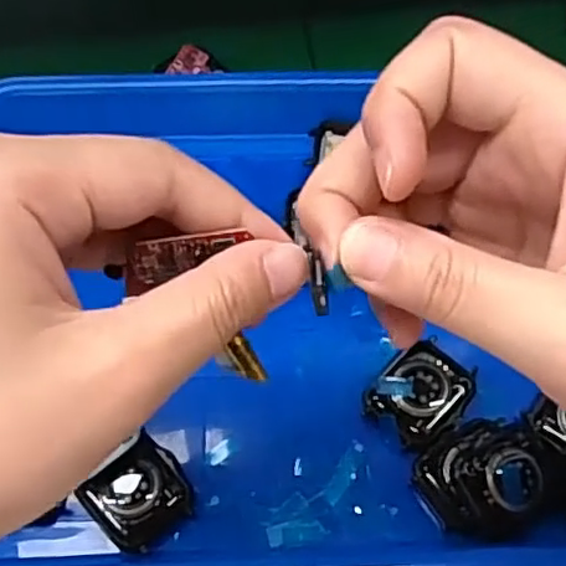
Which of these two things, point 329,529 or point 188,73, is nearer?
point 329,529

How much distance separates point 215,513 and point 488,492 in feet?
0.35

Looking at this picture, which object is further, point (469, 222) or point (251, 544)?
point (251, 544)

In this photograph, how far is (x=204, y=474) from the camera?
12.01 inches

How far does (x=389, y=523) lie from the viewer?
0.959ft

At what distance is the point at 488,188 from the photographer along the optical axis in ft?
0.60

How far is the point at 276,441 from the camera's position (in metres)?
0.32

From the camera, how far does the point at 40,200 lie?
0.14 metres

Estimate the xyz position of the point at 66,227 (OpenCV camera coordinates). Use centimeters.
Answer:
(-4.2, -1.0, 14.9)

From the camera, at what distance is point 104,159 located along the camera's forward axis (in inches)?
6.07

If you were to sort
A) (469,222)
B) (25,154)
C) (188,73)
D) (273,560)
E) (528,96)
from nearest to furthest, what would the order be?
(25,154) → (528,96) → (469,222) → (273,560) → (188,73)

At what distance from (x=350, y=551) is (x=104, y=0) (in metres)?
1.17

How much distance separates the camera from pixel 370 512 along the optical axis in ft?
0.97

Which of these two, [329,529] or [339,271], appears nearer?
[339,271]

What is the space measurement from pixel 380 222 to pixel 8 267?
3.23 inches

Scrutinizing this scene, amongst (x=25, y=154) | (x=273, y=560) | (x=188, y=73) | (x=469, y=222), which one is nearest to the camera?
(x=25, y=154)

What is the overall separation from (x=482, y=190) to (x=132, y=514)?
0.19 meters

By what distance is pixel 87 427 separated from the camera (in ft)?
0.47

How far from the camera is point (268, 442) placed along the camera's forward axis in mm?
317

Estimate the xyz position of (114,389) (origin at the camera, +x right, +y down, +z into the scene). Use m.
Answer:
(-0.032, 0.021, 0.145)

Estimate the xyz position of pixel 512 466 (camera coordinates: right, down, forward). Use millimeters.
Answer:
(89, 71, 284)

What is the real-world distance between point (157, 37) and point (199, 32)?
0.245 feet

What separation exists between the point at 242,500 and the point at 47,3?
125.6cm
